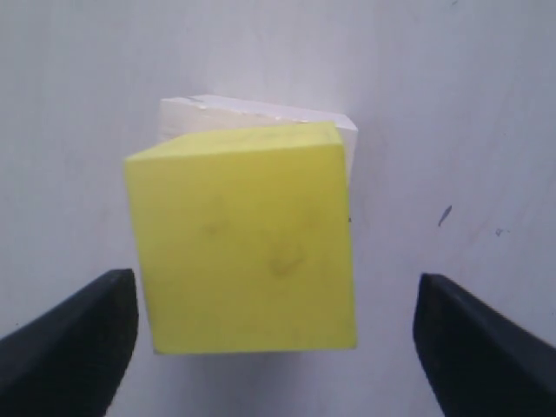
Distance of the cube at (240, 210) from the gripper fingertips? Roughly is fine.
around 1 inch

